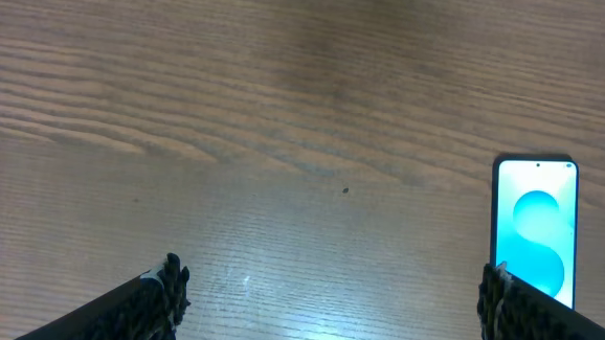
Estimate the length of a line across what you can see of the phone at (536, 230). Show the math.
Physical span ≈ 7.6 cm
Endpoints: (492, 229), (576, 231)
Apparent span = √((576 − 492)² + (231 − 229)²) = 84 px
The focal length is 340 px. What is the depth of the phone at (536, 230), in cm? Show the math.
Distance from the camera = focal length × physical span ÷ apparent span = 340 × 7.6 ÷ 84 = 30.8 cm
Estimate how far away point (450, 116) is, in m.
0.303
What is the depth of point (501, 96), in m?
0.306
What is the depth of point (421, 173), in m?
0.302
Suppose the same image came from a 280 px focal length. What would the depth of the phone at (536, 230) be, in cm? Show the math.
Distance from the camera = focal length × physical span ÷ apparent span = 280 × 7.6 ÷ 84 = 25.3 cm
